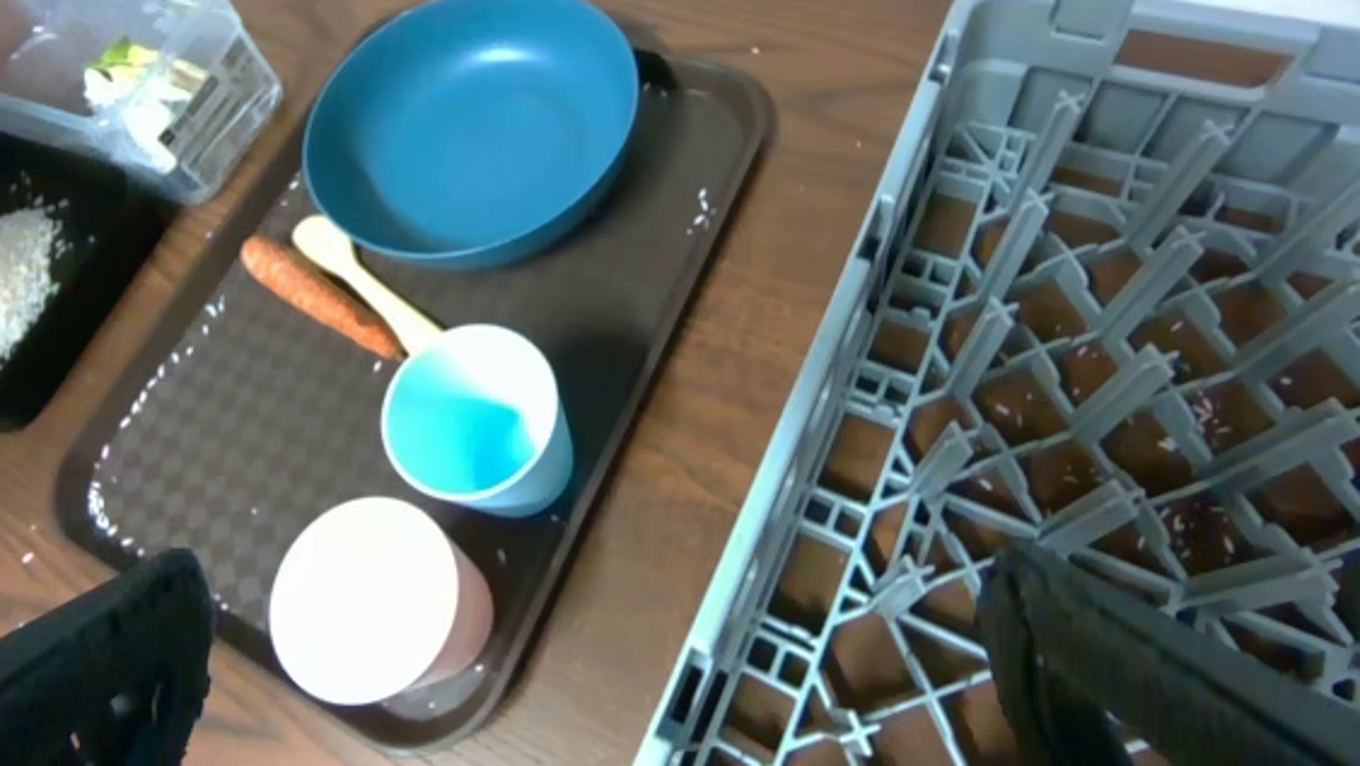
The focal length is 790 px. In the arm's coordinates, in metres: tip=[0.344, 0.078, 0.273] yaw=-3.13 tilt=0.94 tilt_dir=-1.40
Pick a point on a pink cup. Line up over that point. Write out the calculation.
Pink cup: at (380, 595)
Where the gripper would land: (706, 702)
Gap right in the picture ≈ -0.124 m
Gap up in the picture ≈ 0.037 m
Picture right, in the arm's axes = (cos(yaw), sin(yaw)) = (cos(-3.13), sin(-3.13)) = (-1.000, -0.012)
Picture up, in the arm's axes = (-sin(yaw), cos(yaw)) = (0.012, -1.000)
Move = gap right × picture right + gap up × picture up = -0.124 × (-1.000, -0.012) + 0.037 × (0.012, -1.000) = (0.124, -0.036) m
Goal = tip + move = (0.344, 0.078) + (0.124, -0.036) = (0.468, 0.042) m
Distance to move = √(0.124² + (-0.036)²) = 0.129 m
Lined up before the move (within 0.02 m)? 0.129 ≥ 0.02, so no
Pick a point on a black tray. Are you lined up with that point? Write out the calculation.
Black tray: at (208, 472)
Where the gripper would land: (706, 702)
Gap right in the picture ≈ -0.275 m
Gap up in the picture ≈ 0.121 m
Picture right, in the arm's axes = (cos(yaw), sin(yaw)) = (cos(-3.13), sin(-3.13)) = (-1.000, -0.012)
Picture up, in the arm's axes = (-sin(yaw), cos(yaw)) = (0.012, -1.000)
Move = gap right × picture right + gap up × picture up = -0.275 × (-1.000, -0.012) + 0.121 × (0.012, -1.000) = (0.276, -0.118) m
Goal = tip + move = (0.344, 0.078) + (0.276, -0.118) = (0.620, -0.040) m
Distance to move = √(0.276² + (-0.118)²) = 0.300 m
Lined up (within 0.02 m)? 0.300 ≥ 0.02, so no
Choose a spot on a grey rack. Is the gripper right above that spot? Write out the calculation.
Grey rack: at (1078, 378)
Where the gripper would land: (706, 702)
Gap right in the picture ≈ 0.173 m
Gap up in the picture ≈ 0.135 m
Picture right, in the arm's axes = (cos(yaw), sin(yaw)) = (cos(-3.13), sin(-3.13)) = (-1.000, -0.012)
Picture up, in the arm's axes = (-sin(yaw), cos(yaw)) = (0.012, -1.000)
Move = gap right × picture right + gap up × picture up = 0.173 × (-1.000, -0.012) + 0.135 × (0.012, -1.000) = (-0.171, -0.137) m
Goal = tip + move = (0.344, 0.078) + (-0.171, -0.137) = (0.173, -0.059) m
Distance to move = √((-0.171)² + (-0.137)²) = 0.219 m
Lined up (within 0.02 m)? 0.219 ≥ 0.02, so no
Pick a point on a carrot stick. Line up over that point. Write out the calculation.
Carrot stick: at (279, 269)
Where the gripper would land: (706, 702)
Gap right in the picture ≈ -0.236 m
Gap up in the picture ≈ 0.232 m
Picture right, in the arm's axes = (cos(yaw), sin(yaw)) = (cos(-3.13), sin(-3.13)) = (-1.000, -0.012)
Picture up, in the arm's axes = (-sin(yaw), cos(yaw)) = (0.012, -1.000)
Move = gap right × picture right + gap up × picture up = -0.236 × (-1.000, -0.012) + 0.232 × (0.012, -1.000) = (0.239, -0.229) m
Goal = tip + move = (0.344, 0.078) + (0.239, -0.229) = (0.583, -0.151) m
Distance to move = √(0.239² + (-0.229)²) = 0.331 m
Lined up before the move (within 0.02 m)? 0.331 ≥ 0.02, so no
